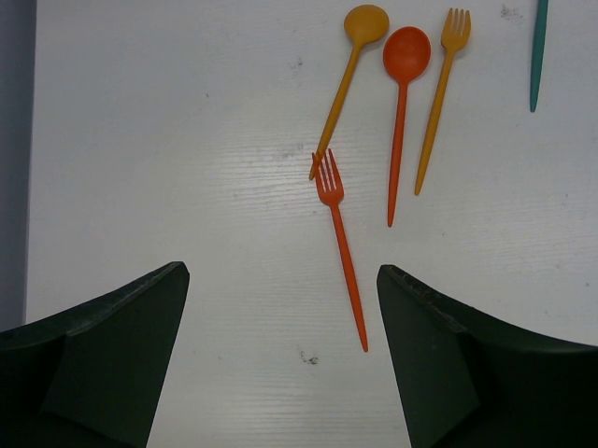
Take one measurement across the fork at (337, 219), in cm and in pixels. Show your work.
Physical size ≈ 15.7 cm
Opposite edges: (322, 158), (366, 331)
Size in pixels = √((366 − 322)² + (331 − 158)²) = 179 px
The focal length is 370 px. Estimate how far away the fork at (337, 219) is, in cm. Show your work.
Distance = focal length × physical size ÷ size in pixels = 370 × 15.7 ÷ 179 = 32.5 cm
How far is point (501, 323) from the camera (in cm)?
8.6
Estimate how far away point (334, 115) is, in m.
0.33
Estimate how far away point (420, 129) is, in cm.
32.2
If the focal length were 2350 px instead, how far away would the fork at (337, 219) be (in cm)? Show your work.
Distance = focal length × physical size ÷ size in pixels = 2350 × 15.7 ÷ 179 = 206.1 cm
